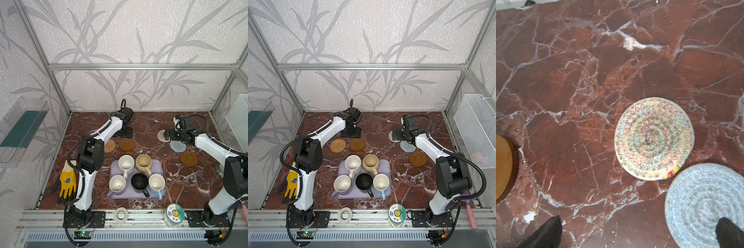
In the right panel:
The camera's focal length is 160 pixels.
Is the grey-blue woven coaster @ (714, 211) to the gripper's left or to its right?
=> Right, I think.
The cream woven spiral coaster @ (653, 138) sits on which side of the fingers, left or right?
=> Right, as far as I can tell.
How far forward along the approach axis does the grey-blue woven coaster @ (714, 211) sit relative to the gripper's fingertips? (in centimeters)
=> About 6.5 centimeters along the axis.
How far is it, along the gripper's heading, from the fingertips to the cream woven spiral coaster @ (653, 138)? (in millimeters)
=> Roughly 128 millimeters ahead of the tips.
